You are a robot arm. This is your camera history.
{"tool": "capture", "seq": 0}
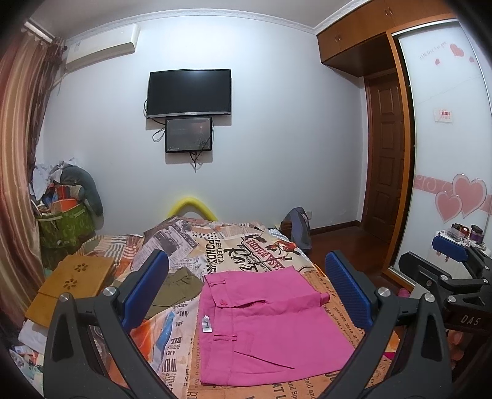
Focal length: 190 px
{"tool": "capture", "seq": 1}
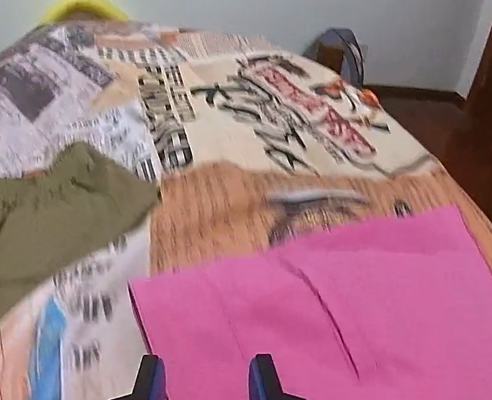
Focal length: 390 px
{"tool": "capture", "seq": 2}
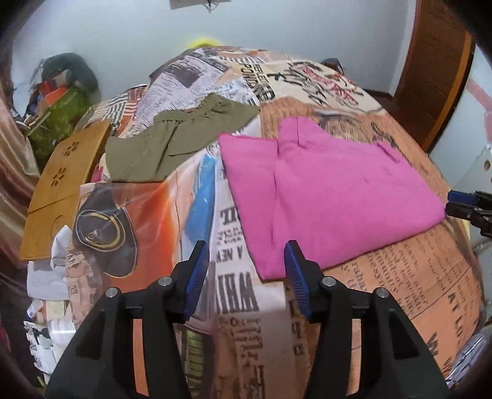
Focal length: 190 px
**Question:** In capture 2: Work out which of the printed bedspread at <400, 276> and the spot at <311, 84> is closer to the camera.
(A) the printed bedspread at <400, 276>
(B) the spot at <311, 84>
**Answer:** (A) the printed bedspread at <400, 276>

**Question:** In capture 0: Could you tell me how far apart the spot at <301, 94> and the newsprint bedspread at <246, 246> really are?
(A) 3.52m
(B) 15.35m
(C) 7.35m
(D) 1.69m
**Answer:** (D) 1.69m

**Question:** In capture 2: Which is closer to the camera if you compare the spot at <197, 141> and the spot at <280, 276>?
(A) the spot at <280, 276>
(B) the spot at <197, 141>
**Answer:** (A) the spot at <280, 276>

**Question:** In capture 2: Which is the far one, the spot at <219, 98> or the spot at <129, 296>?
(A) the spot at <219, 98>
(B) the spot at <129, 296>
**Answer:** (A) the spot at <219, 98>

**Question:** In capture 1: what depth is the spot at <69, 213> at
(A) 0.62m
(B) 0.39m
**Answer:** (B) 0.39m

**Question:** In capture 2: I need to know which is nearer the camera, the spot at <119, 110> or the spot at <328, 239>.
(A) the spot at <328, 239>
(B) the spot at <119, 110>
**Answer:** (A) the spot at <328, 239>

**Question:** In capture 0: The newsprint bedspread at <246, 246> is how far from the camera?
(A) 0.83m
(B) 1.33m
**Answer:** (A) 0.83m

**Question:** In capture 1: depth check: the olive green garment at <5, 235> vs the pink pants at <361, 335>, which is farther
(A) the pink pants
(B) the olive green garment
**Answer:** (B) the olive green garment

